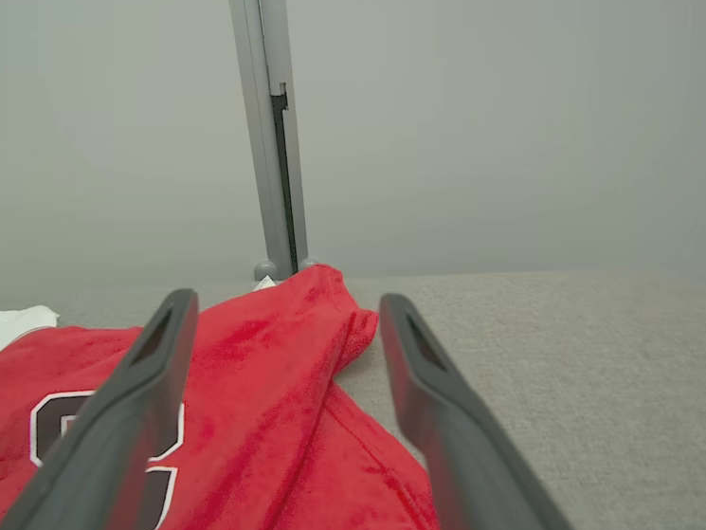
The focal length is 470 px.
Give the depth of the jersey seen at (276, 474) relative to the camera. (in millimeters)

206 mm

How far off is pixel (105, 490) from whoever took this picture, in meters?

0.057 m

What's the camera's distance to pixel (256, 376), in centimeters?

27.4 cm

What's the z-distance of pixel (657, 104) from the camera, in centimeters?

60.5 cm

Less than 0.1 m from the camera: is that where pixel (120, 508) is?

yep

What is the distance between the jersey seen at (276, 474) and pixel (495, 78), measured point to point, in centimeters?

54.4 cm

